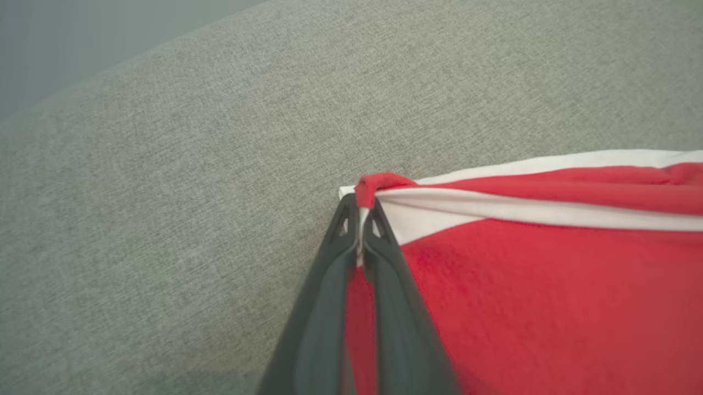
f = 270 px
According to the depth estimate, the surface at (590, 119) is 14.9 cm from the camera.
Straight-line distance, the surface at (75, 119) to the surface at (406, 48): 20.2 cm.
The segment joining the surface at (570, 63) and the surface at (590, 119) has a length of 4.2 cm.
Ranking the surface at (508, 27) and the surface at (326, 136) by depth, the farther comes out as the surface at (508, 27).
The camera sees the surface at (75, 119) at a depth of 14.9 cm.
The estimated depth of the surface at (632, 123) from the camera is 15.0 cm.
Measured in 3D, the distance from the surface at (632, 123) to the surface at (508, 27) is 9.5 cm.
